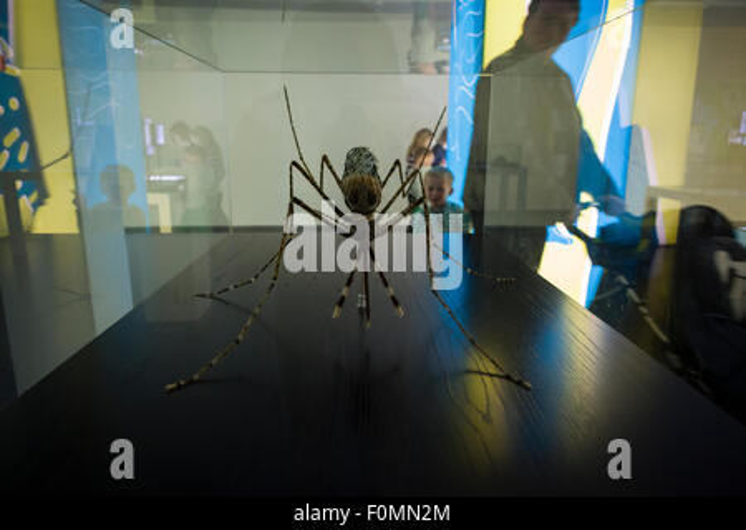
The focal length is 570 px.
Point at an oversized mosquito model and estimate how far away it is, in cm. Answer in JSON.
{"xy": [362, 204], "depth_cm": 74.8}
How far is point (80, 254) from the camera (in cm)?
94.5
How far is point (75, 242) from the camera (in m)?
0.931
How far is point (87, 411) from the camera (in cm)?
66.8
